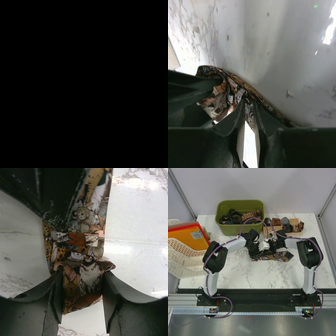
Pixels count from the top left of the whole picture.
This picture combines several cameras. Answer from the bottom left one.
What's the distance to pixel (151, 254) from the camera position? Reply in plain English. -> The distance between the lens and pixel (151, 254) is 6.6 in.
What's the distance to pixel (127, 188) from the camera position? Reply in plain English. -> The distance between the lens and pixel (127, 188) is 5.4 in.
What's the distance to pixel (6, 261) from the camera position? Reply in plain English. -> The distance between the lens and pixel (6, 261) is 5.8 in.
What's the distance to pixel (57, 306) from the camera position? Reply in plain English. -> The distance between the lens and pixel (57, 306) is 1.7 in.
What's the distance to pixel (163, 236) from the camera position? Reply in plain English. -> The distance between the lens and pixel (163, 236) is 6.3 in.
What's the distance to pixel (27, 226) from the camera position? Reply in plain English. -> The distance between the lens and pixel (27, 226) is 5.5 in.
